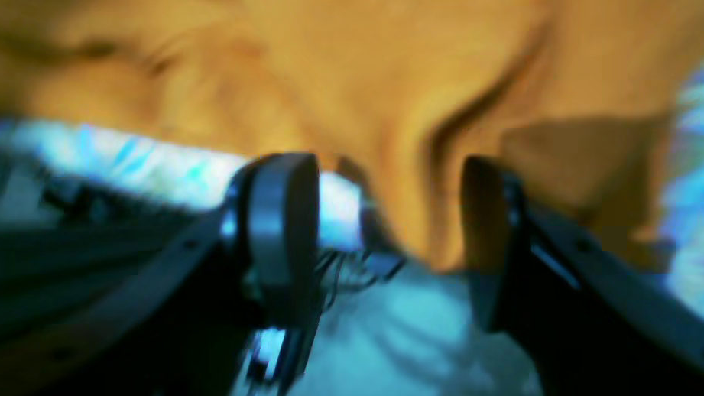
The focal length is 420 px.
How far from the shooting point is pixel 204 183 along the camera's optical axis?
186mm

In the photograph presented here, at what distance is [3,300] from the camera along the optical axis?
25.2 centimetres

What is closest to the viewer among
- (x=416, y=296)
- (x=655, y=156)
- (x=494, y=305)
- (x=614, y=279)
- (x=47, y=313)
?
(x=614, y=279)

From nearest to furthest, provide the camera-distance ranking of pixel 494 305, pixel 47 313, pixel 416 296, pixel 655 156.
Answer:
pixel 494 305 → pixel 655 156 → pixel 47 313 → pixel 416 296

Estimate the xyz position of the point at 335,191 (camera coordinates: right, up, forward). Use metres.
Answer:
(-0.007, 0.003, 0.176)

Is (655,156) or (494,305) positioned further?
(655,156)

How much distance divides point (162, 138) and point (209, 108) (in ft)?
0.089

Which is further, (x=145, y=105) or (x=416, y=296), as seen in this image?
(x=416, y=296)

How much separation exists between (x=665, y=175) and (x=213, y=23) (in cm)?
18.9

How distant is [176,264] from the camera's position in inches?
3.09

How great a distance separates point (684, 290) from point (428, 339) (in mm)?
886

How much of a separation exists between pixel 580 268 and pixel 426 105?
0.316ft

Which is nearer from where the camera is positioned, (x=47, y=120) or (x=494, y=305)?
(x=494, y=305)

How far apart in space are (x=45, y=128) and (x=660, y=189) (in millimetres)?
261

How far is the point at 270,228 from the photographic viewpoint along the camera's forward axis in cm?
8.5

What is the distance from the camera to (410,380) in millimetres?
993

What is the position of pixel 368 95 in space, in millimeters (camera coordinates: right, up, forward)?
(7, 39, 163)

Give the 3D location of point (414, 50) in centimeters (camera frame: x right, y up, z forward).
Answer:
(2.4, 5.6, 16.0)

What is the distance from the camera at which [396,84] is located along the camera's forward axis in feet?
0.527

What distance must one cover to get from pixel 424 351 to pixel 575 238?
0.983 metres

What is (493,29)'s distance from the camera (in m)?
0.151

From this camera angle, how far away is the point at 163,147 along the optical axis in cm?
18.8

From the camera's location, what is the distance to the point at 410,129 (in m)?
0.153
